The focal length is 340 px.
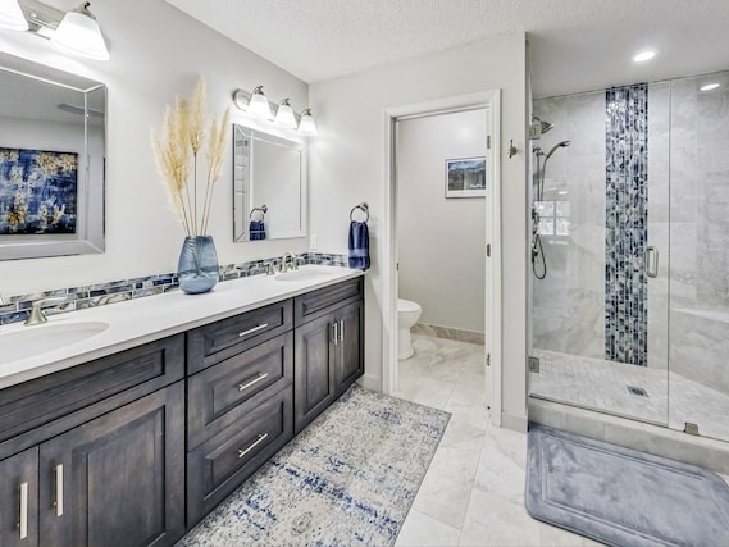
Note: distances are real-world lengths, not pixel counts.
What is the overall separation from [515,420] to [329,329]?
1271mm

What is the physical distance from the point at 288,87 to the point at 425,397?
248cm

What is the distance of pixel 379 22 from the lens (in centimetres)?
188

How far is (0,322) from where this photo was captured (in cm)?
129

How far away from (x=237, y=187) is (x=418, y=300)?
2274 mm

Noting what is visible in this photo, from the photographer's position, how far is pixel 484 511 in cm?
146

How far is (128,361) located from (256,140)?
5.43 ft

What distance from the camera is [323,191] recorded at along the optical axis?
2.69 m

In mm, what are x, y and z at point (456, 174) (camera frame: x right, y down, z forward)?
(951, -1008, 3444)

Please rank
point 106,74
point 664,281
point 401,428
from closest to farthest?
point 106,74 < point 401,428 < point 664,281

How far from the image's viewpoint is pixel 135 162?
1.68 metres

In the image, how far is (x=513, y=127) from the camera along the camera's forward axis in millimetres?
1975

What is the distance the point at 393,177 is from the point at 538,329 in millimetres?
1858

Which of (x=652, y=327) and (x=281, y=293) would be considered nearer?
(x=281, y=293)

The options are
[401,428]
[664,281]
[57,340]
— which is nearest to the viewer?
[57,340]

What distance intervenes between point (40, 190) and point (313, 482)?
171 cm

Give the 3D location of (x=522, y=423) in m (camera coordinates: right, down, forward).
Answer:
(0.96, 0.91, 2.02)

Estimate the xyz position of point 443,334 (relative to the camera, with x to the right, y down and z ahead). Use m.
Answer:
(0.87, 0.66, 3.64)

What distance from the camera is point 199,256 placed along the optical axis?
177cm

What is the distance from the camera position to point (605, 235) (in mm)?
2788

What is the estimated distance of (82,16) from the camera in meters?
1.38

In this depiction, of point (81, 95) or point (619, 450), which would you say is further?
point (619, 450)

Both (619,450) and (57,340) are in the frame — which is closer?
(57,340)
